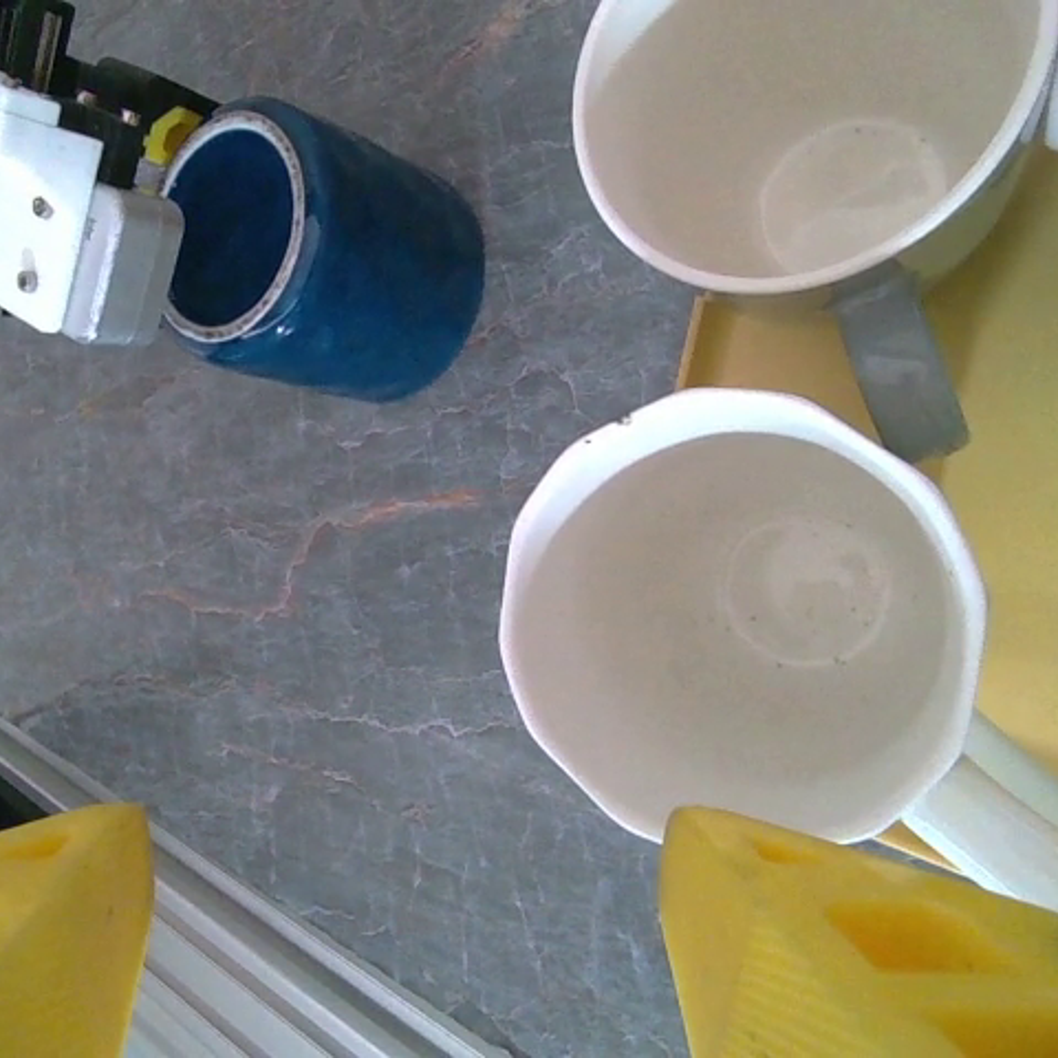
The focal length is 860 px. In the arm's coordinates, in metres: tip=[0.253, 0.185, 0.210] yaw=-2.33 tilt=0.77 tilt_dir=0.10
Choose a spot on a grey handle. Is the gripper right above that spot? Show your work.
Grey handle: pixel (893, 351)
Spot straight below the gripper: (789, 658)
Gap right in the picture ≈ 0.034 m
Gap up in the picture ≈ 0.068 m
Picture right, in the arm's axes = (cos(yaw), sin(yaw)) = (cos(-2.33), sin(-2.33)) = (-0.688, -0.725)
Picture up, in the arm's axes = (-sin(yaw), cos(yaw)) = (0.725, -0.688)
Move = gap right × picture right + gap up × picture up = 0.034 × (-0.688, -0.725) + 0.068 × (0.725, -0.688) = (0.026, -0.071) m
Target = tip + move = (0.253, 0.185) + (0.026, -0.071) = (0.279, 0.114) m
Length of the move = √(0.026² + (-0.071)²) = 0.076 m
Lined up (within 0.02 m)? 0.076 ≥ 0.02, so no
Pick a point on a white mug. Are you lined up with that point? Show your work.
White mug: pixel (741, 618)
Spot straight below the gripper: (789, 658)
Gap right in the picture ≈ -0.014 m
Gap up in the picture ≈ 0.010 m
Picture right, in the arm's axes = (cos(yaw), sin(yaw)) = (cos(-2.33), sin(-2.33)) = (-0.688, -0.725)
Picture up, in the arm's axes = (-sin(yaw), cos(yaw)) = (0.725, -0.688)
Move = gap right × picture right + gap up × picture up = -0.014 × (-0.688, -0.725) + 0.010 × (0.725, -0.688) = (0.017, 0.003) m
Target = tip + move = (0.253, 0.185) + (0.017, 0.003) = (0.270, 0.188) m
Length of the move = √(0.017² + 0.003²) = 0.017 m
Lined up (within 0.02 m)? 0.017 < 0.02, so yes
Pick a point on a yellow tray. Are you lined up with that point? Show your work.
Yellow tray: pixel (1026, 483)
Spot straight below the gripper: (789, 658)
Gap right in the picture ≈ 0.054 m
Gap up in the picture ≈ 0.047 m
Picture right, in the arm's axes = (cos(yaw), sin(yaw)) = (cos(-2.33), sin(-2.33)) = (-0.688, -0.725)
Picture up, in the arm's axes = (-sin(yaw), cos(yaw)) = (0.725, -0.688)
Move = gap right × picture right + gap up × picture up = 0.054 × (-0.688, -0.725) + 0.047 × (0.725, -0.688) = (-0.003, -0.071) m
Target = tip + move = (0.253, 0.185) + (-0.003, -0.071) = (0.250, 0.114) m
Length of the move = √((-0.003)² + (-0.071)²) = 0.071 m
Lined up (within 0.02 m)? 0.071 ≥ 0.02, so no
